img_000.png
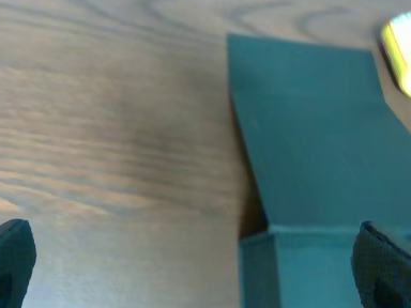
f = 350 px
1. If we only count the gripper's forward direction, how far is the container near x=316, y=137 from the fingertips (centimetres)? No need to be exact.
24 centimeters
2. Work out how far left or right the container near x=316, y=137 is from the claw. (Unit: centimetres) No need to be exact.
13 centimeters to the right
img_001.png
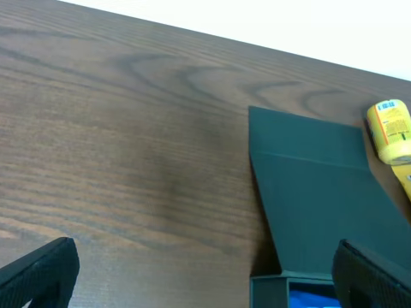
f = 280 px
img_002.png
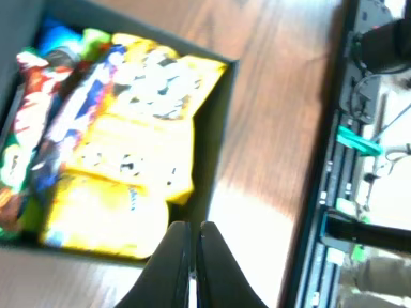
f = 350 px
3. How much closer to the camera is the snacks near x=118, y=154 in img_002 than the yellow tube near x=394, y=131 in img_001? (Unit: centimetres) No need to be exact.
13 centimeters
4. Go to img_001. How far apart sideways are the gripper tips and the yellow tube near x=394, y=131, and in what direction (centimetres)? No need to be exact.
29 centimeters to the right
